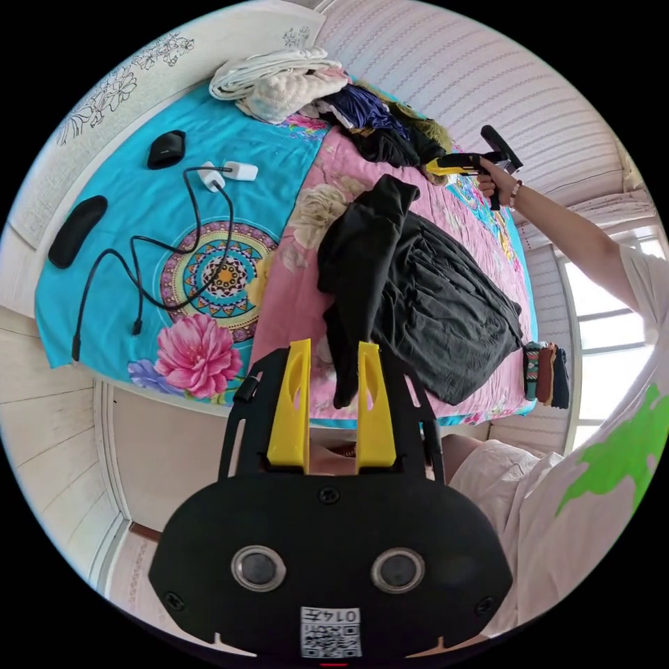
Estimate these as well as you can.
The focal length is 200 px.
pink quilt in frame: YES.
